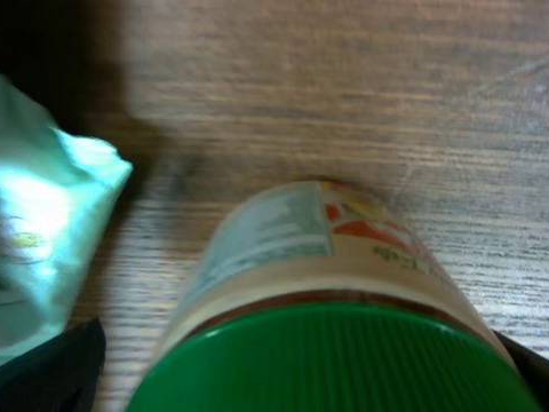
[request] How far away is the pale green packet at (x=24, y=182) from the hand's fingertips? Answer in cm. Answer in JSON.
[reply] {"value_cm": 7.0}
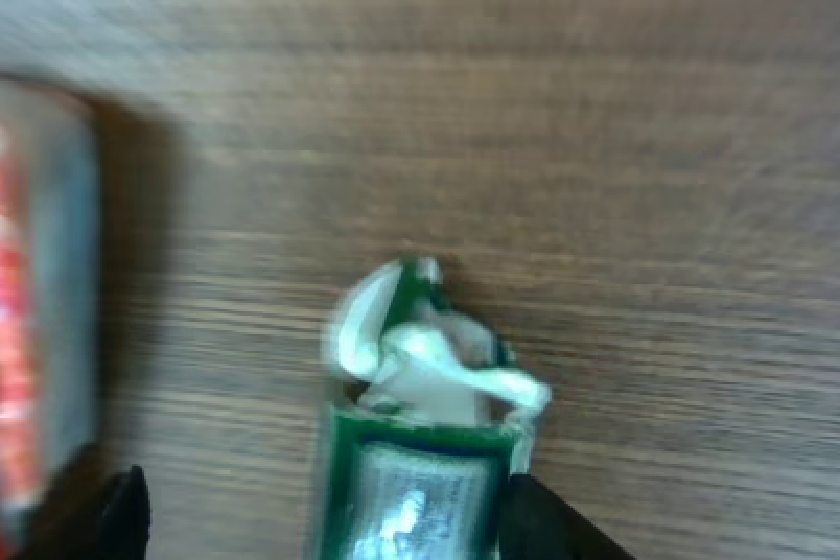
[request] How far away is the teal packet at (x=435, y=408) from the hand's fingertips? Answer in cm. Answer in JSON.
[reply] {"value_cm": 2.1}
